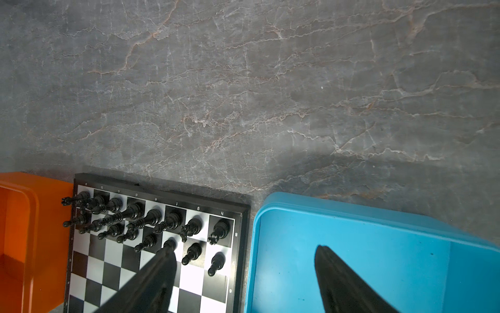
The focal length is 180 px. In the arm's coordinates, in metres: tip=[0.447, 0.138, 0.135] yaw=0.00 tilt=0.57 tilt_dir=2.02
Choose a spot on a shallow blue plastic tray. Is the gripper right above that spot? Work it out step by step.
Shallow blue plastic tray: at (431, 268)
Where the gripper would land: (261, 219)
Error right in the image ≈ 0.156 m
Error up in the image ≈ -0.050 m
Image right, in the arm's axes = (cos(yaw), sin(yaw)) = (cos(0.00), sin(0.00)) = (1.000, 0.000)
Image up, in the arm's axes = (-sin(yaw), cos(yaw)) = (0.000, 1.000)
Move = error right × image right + error up × image up = 0.156 × (1.000, 0.000) + (-0.050) × (0.000, 1.000) = (0.156, -0.050) m
New position = tip + move = (0.447, 0.138) + (0.156, -0.050) = (0.603, 0.088) m
Length of the move = √(0.156² + (-0.050)²) = 0.164 m
Lined up (within 0.02 m)? 0.164 ≥ 0.02, so no
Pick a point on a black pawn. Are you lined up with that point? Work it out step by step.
Black pawn: at (193, 253)
Where the gripper would land: (261, 219)
Error right in the image ≈ -0.088 m
Error up in the image ≈ -0.055 m
Image right, in the arm's axes = (cos(yaw), sin(yaw)) = (cos(0.00), sin(0.00)) = (1.000, 0.000)
Image up, in the arm's axes = (-sin(yaw), cos(yaw)) = (0.000, 1.000)
Move = error right × image right + error up × image up = -0.088 × (1.000, 0.000) + (-0.055) × (0.000, 1.000) = (-0.088, -0.055) m
New position = tip + move = (0.447, 0.138) + (-0.088, -0.055) = (0.359, 0.083) m
Length of the move = √((-0.088)² + (-0.055)²) = 0.104 m
Lined up (within 0.02 m)? 0.104 ≥ 0.02, so no
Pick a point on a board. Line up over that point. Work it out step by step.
Board: at (105, 262)
Where the gripper would land: (261, 219)
Error right in the image ≈ -0.236 m
Error up in the image ≈ -0.088 m
Image right, in the arm's axes = (cos(yaw), sin(yaw)) = (cos(0.00), sin(0.00)) = (1.000, 0.000)
Image up, in the arm's axes = (-sin(yaw), cos(yaw)) = (0.000, 1.000)
Move = error right × image right + error up × image up = -0.236 × (1.000, 0.000) + (-0.088) × (0.000, 1.000) = (-0.236, -0.088) m
New position = tip + move = (0.447, 0.138) + (-0.236, -0.088) = (0.211, 0.050) m
Length of the move = √((-0.236)² + (-0.088)²) = 0.252 m
Already lined up (within 0.02 m)? 0.252 ≥ 0.02, so no
